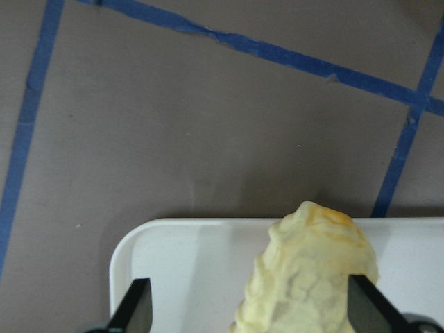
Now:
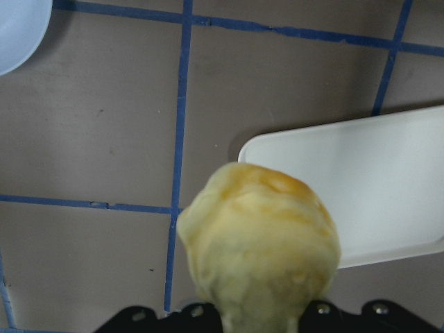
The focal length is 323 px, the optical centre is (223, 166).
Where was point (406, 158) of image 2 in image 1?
[428, 304]
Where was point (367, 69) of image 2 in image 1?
[370, 132]
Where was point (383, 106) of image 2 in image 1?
[395, 203]
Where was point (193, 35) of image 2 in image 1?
[64, 15]
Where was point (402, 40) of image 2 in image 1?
[432, 94]
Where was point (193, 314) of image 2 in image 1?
on the gripper
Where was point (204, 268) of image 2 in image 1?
moved
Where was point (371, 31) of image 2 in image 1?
[381, 69]
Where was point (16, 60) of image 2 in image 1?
out of view
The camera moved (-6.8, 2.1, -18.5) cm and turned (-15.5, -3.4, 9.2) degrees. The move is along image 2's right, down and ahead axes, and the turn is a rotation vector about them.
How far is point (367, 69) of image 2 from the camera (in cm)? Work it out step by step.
In image 1: (370, 132)
Lens distortion: small
Corrected for the turn = (370, 132) rotated by (15.5, 3.4, -9.2) degrees = (391, 8)
Shift in y = 8 - 69 = -61 px
Pixels from centre = 8 - 166 = -158 px
Depth = (focal length · move down - pixels from centre · move ahead) / shift = (323 · 2.1 - (-158) · (-18.5)) / (-61) = (678.3 - 2923) / (-61) = -2244.7 / (-61) = 36.8 cm
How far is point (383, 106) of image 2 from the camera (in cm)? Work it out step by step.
In image 1: (395, 203)
Lens distortion: small
Corrected for the turn = (395, 203) rotated by (15.5, 3.4, -9.2) degrees = (421, 84)
Shift in x = 421 - 383 = 38 px
Pixels from centre = 421 - 223 = 198 px
Depth = (focal length · move right - pixels from centre · move ahead) / shift = (323 · (-6.8) - 198 · (-18.5)) / 38 = (-2196.4 - (-3663)) / 38 = 1466.6 / 38 = 38.6 cm
